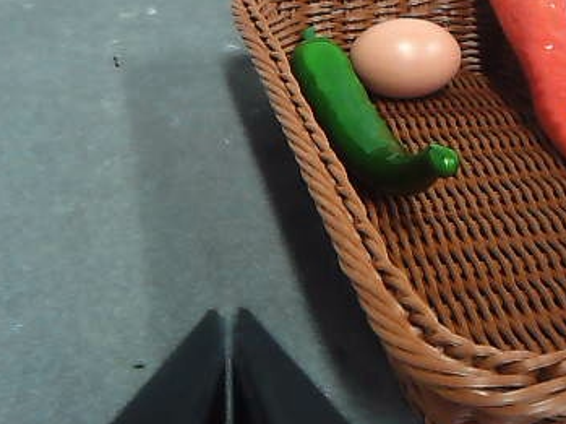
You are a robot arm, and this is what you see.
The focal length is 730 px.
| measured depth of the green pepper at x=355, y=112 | 34.6 cm |
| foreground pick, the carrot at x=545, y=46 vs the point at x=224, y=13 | the carrot at x=545, y=46 |
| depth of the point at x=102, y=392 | 25.9 cm |
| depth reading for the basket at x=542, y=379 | 19.5 cm |
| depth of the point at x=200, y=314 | 29.1 cm |
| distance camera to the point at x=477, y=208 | 33.6 cm |
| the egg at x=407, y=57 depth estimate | 38.8 cm |
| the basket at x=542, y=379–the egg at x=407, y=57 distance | 22.8 cm |
